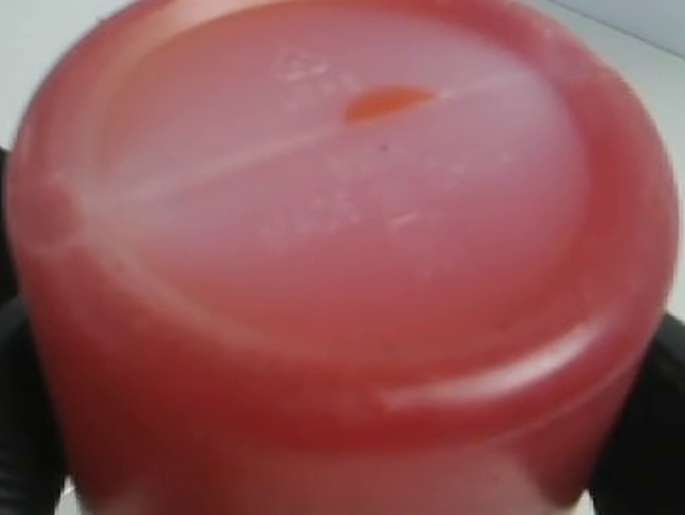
Measure the straight-line distance from the surface at (53, 398) to the bottle near (334, 217). Report lengths in cm.
Around 3.8 centimeters
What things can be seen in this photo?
A red plastic container seen from its base, black gripper fingers at the sides, and a pale surface behind.
The surface at (24, 227) to the surface at (465, 344), how far (cm)?
Around 3.9 centimeters
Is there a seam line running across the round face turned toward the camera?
Yes, there is.
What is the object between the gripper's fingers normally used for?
Holding liquids or other contents
